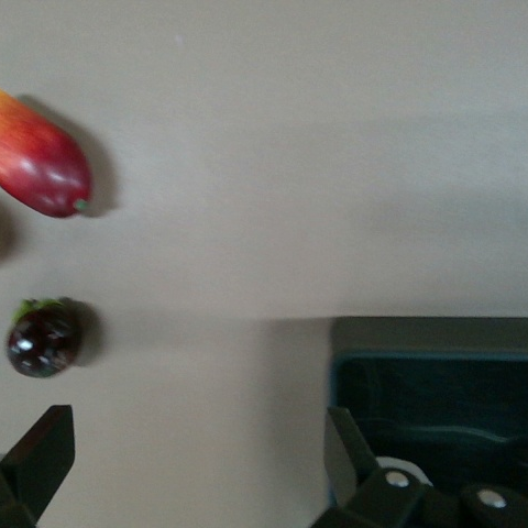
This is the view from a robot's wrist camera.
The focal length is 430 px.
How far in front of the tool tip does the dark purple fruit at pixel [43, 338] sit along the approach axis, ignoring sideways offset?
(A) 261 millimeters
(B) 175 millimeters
B
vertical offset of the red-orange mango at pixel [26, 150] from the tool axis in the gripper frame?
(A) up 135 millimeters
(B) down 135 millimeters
A
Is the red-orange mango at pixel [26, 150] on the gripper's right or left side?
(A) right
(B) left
B
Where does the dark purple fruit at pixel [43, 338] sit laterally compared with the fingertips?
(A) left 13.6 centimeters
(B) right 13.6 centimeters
A
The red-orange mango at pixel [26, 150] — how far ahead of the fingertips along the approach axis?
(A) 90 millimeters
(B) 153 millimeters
B
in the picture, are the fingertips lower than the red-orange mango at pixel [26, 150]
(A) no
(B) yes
B
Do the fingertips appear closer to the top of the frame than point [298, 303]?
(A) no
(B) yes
A
